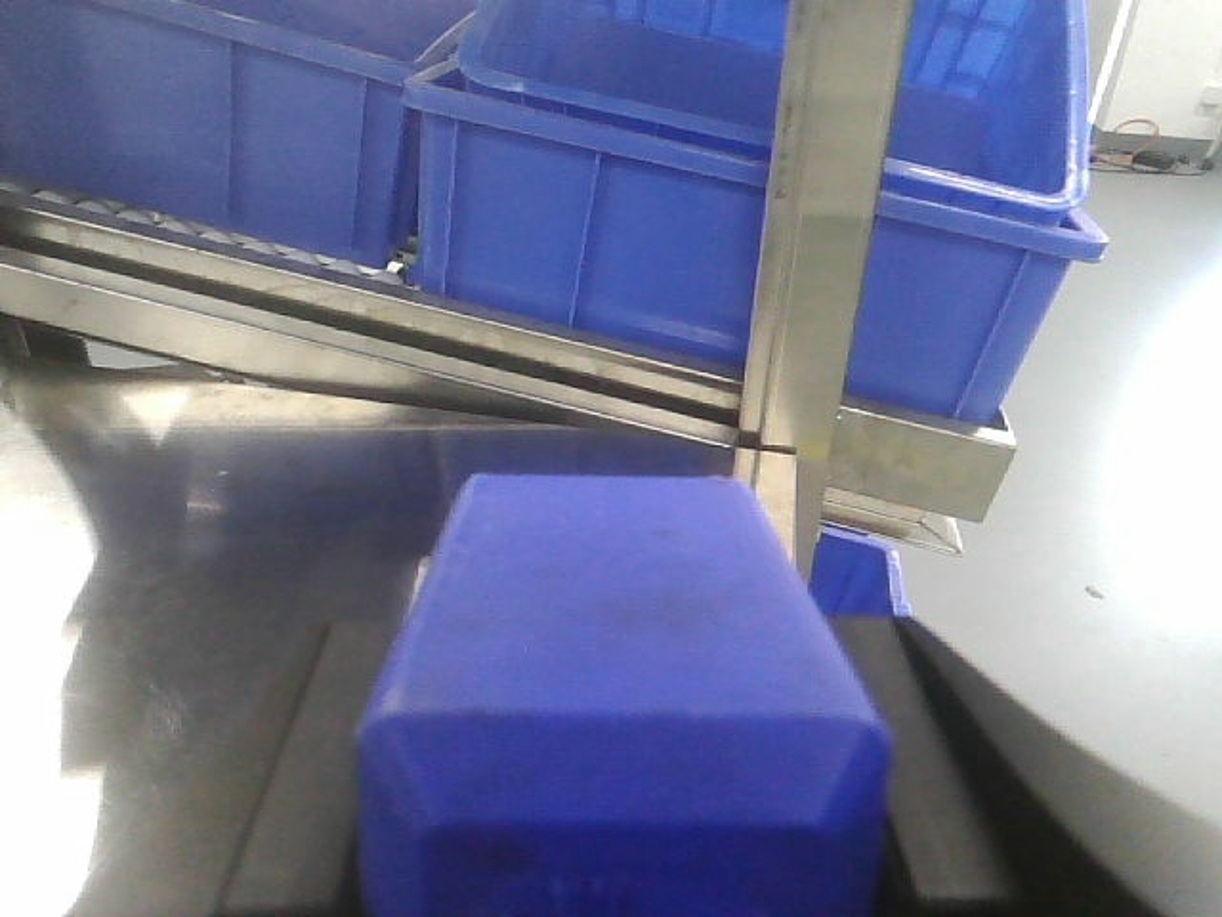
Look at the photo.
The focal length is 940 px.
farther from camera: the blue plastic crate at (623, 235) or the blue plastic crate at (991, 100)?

Between the blue plastic crate at (623, 235) and the blue plastic crate at (991, 100), the one lying at greater depth is the blue plastic crate at (991, 100).

